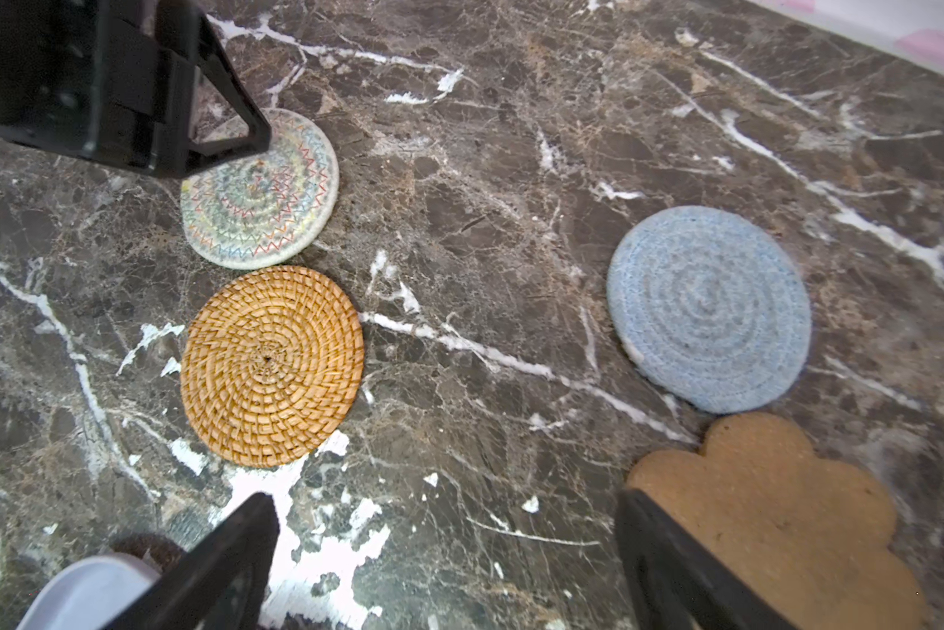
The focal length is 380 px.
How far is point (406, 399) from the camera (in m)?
0.210
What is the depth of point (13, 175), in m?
0.263
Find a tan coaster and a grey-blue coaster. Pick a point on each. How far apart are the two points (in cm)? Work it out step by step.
Tan coaster: at (271, 373), depth: about 21.4 cm
Grey-blue coaster: at (706, 289), depth: about 20.9 cm
Gap across the image: about 24.8 cm
Depth gap = 21.4 - 20.9 = 0.5 cm
Distance = sqrt(gap across the image^2 + depth gap^2) = sqrt(24.8^2 + 0.5^2) = 24.8 cm
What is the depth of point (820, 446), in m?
0.192
